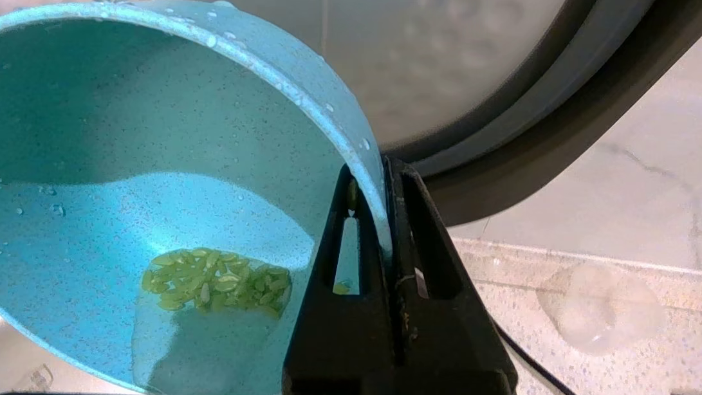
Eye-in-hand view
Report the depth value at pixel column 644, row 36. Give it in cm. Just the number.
12.0
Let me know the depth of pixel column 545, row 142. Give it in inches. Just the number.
6.1
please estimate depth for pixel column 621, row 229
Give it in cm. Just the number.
39.0
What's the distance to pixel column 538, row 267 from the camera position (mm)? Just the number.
429
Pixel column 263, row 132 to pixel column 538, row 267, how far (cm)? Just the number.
36.6
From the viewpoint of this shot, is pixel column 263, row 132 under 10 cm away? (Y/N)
N
